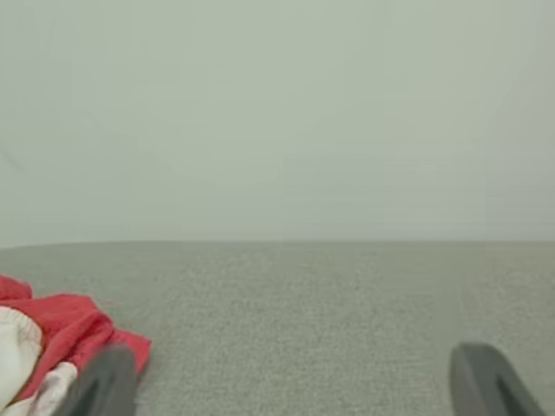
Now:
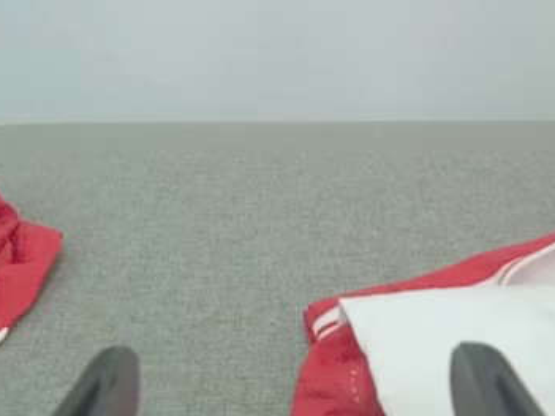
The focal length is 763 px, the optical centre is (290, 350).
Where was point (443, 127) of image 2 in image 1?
[485, 247]
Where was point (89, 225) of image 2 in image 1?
[171, 333]
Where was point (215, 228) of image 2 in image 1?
[282, 337]
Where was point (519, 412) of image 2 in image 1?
on the gripper
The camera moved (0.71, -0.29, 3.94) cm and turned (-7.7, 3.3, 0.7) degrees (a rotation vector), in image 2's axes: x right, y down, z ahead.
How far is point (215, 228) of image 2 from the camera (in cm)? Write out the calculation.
Same point in image 1: (282, 337)
Lens distortion: small
Without the rotation = (282, 337) rotated by (7.7, -3.3, -0.7) degrees = (237, 234)
Shift in x = 237 - 215 = 22 px
Pixels from centre = 237 - 290 = -53 px
Depth = (focal length * move right - pixels from centre * move ahead) / shift = (763 * 0.71 - (-53) * 3.94) / 22 = (541.73 - (-208.82)) / 22 = 750.55 / 22 = 34.1 cm
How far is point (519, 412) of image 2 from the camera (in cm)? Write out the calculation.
Same point in image 1: it moves with the camera, so can't triangulate
Depth by eye ~ 9.3 cm
